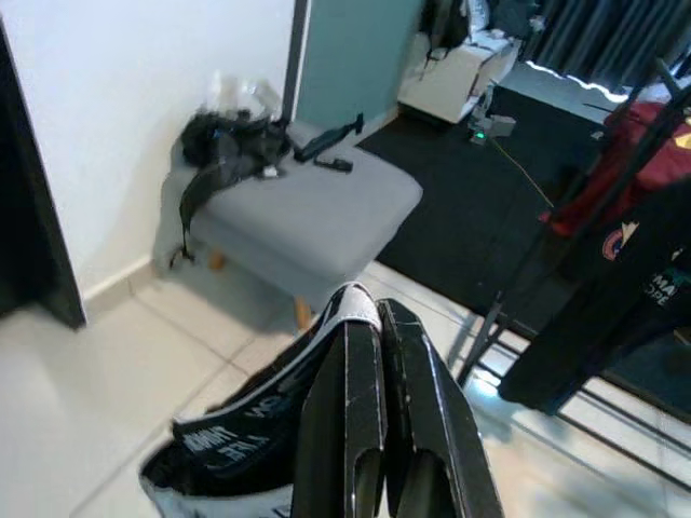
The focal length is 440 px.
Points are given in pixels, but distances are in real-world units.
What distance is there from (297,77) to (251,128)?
40.0 cm

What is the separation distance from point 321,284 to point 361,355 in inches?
35.95

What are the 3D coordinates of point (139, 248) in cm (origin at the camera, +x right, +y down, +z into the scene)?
(-51.7, -2.1, 108.2)

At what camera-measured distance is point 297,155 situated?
1.159 meters

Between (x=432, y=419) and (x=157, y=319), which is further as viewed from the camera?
(x=157, y=319)

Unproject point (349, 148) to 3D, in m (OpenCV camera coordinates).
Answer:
(0.003, -0.319, 1.284)

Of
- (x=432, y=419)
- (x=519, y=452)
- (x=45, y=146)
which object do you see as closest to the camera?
(x=432, y=419)

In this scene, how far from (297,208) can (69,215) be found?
0.464 meters

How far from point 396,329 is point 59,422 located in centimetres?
104.0

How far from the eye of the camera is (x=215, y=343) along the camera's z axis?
42.83 inches

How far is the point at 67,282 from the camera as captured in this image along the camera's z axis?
0.921 meters

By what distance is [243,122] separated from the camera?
3.373ft

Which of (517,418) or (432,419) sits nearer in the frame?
(432,419)

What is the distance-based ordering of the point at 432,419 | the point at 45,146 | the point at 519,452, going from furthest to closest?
the point at 519,452
the point at 45,146
the point at 432,419

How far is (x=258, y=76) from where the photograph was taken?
1170mm

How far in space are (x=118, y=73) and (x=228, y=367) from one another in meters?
0.669

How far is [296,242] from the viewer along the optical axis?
950 millimetres

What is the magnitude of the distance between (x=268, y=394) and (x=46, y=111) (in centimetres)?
86.4

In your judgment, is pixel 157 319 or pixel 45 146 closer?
pixel 45 146

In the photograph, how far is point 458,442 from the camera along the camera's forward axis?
0.065 metres

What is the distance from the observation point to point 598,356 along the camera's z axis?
2.809ft

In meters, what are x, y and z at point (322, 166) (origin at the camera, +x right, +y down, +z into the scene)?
(-0.069, -0.242, 1.171)

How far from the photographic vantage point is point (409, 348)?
79mm
